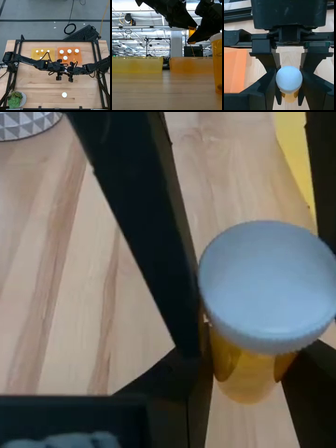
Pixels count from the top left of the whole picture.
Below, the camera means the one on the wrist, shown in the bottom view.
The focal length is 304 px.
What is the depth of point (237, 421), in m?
0.190
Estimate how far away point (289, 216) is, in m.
0.300
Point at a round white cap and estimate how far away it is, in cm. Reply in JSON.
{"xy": [271, 294], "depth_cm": 5.4}
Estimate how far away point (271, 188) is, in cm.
32.5
